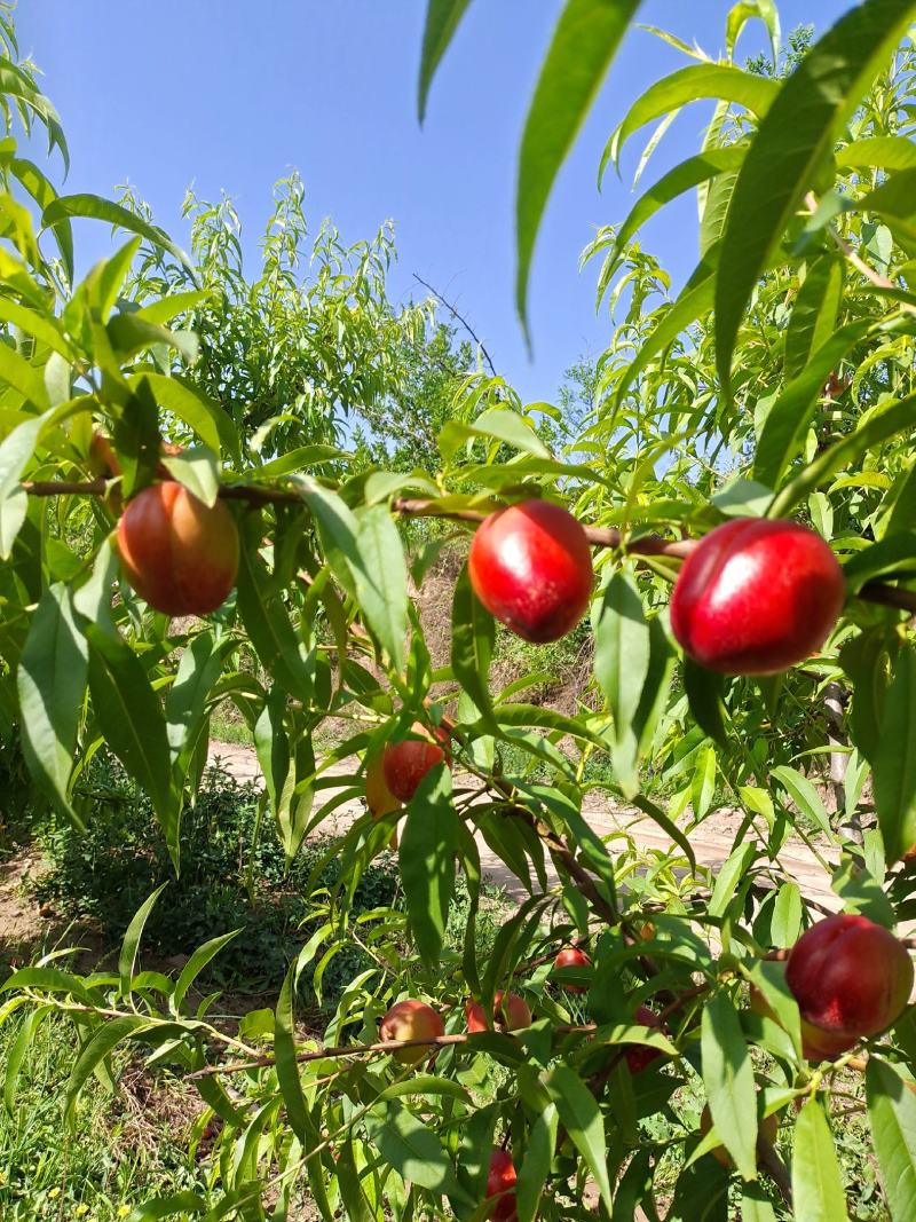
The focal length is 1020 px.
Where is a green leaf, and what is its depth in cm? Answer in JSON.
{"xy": [132, 724], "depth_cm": 43.5}
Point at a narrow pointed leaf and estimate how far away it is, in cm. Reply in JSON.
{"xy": [53, 692], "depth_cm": 38.0}
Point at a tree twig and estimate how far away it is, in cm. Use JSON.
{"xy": [368, 1049], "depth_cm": 66.4}
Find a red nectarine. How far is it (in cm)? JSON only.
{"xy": [756, 597], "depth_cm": 36.7}
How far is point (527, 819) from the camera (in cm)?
63.9
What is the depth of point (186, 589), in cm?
40.2
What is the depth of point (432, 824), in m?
0.513
